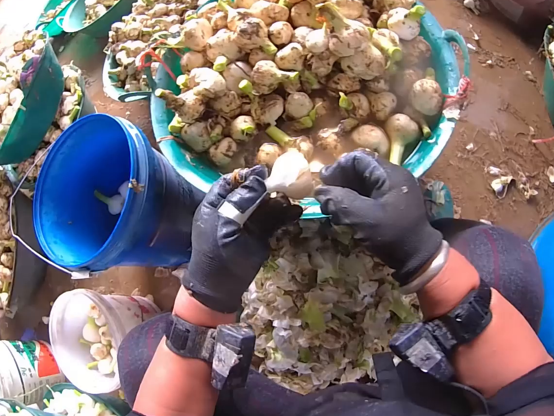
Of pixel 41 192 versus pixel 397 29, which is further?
pixel 41 192

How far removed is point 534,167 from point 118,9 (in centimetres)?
187.6

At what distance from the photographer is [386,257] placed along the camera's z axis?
0.23 meters

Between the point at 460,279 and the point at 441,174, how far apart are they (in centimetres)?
62.4

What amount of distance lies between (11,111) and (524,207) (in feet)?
5.13

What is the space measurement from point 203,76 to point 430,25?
42.8cm

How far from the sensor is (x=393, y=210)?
222mm

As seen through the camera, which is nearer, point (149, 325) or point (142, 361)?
point (142, 361)

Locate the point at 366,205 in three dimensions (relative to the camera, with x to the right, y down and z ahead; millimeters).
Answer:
(72, -1, 232)

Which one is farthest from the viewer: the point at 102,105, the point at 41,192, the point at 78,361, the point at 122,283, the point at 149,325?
the point at 102,105

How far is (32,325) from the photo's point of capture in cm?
90.5

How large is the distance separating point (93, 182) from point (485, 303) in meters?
0.84

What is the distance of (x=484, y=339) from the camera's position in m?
0.19

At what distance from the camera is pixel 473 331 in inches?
7.77

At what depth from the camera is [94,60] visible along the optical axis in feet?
3.95

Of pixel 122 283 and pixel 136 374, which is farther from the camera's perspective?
pixel 122 283

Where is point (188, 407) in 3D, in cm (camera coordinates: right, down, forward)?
(-8.6, 20.4, 24.5)

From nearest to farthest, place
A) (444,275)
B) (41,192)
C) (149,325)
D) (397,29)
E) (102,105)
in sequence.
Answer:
(444,275), (149,325), (397,29), (41,192), (102,105)

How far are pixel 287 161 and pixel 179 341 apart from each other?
20.3cm

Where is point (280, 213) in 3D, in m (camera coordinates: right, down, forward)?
(0.004, 0.006, 0.300)

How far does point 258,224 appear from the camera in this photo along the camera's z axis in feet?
0.99

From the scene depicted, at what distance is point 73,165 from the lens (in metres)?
0.60

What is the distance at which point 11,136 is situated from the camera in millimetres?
628
